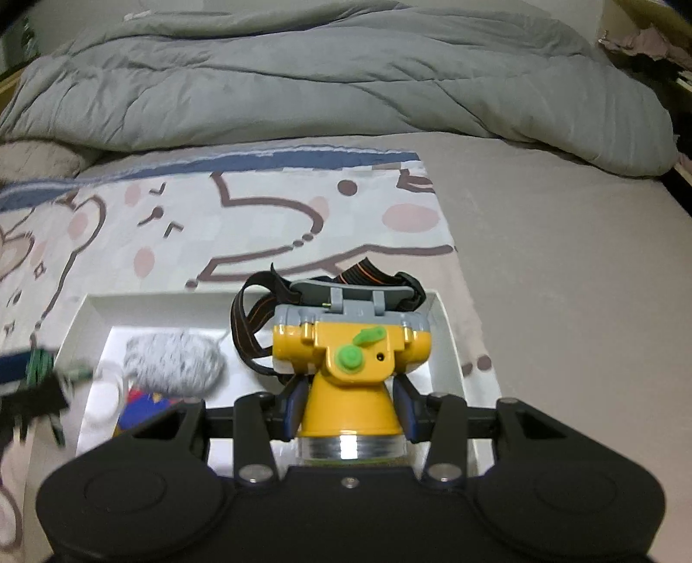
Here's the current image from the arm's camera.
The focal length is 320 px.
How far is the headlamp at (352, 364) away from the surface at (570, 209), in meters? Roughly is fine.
Looks like 0.51 m.
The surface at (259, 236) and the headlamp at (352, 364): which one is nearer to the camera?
The headlamp at (352, 364) is nearer.
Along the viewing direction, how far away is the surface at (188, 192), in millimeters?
359 mm.
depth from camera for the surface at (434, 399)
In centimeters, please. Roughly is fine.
10 cm, roughly.
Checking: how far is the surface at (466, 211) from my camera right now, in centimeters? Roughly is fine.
Roughly 40 cm from the viewpoint.
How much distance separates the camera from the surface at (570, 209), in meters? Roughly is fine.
Looks like 0.43 m.
